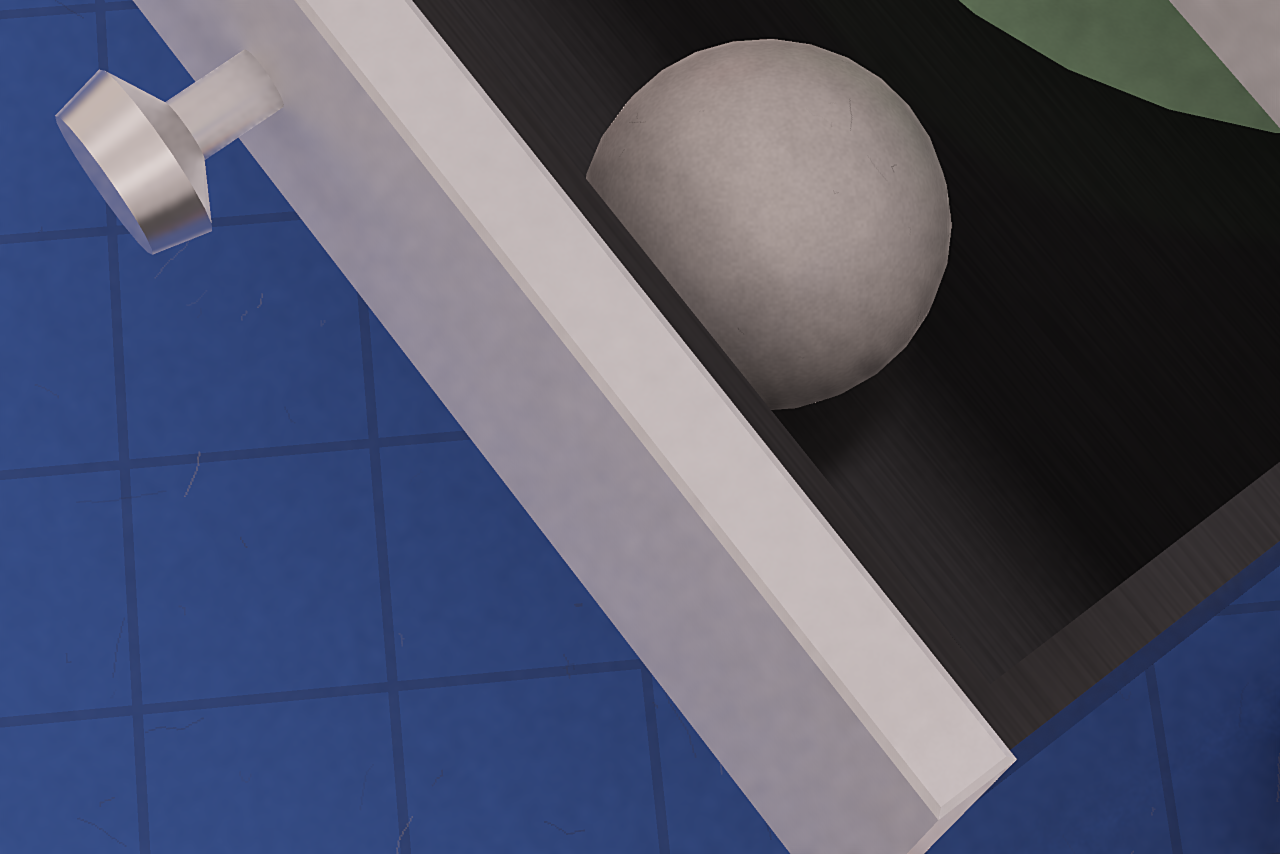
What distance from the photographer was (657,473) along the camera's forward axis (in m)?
0.352

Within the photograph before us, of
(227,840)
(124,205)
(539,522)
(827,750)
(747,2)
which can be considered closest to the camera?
(827,750)

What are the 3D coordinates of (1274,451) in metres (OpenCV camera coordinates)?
(0.102, 0.004, 0.463)

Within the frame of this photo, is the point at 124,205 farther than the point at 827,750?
Yes

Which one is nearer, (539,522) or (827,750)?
(827,750)

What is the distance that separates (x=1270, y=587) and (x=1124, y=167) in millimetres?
149

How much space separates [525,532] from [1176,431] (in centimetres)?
17.0

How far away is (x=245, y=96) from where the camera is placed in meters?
0.412

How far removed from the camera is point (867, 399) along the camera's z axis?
462 mm

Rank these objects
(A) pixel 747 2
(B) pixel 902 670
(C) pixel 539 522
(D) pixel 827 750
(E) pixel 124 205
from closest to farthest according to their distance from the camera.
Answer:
(B) pixel 902 670
(D) pixel 827 750
(E) pixel 124 205
(C) pixel 539 522
(A) pixel 747 2

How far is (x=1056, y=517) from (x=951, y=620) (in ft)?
0.080

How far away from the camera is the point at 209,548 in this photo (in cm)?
58.7

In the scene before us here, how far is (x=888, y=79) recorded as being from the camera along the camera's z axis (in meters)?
0.478

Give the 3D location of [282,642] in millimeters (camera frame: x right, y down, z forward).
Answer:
(-73, 44, 583)

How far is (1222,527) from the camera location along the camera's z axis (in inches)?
14.52

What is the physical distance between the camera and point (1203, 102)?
453 millimetres

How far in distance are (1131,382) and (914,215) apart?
64 mm

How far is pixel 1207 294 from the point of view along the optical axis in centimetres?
47.0

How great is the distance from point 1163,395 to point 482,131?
152 millimetres

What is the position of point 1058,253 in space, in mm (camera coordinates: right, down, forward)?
(69, -29, 471)

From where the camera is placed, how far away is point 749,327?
0.417 meters

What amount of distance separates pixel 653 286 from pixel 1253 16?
0.280 feet

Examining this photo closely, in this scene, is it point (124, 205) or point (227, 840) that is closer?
point (124, 205)
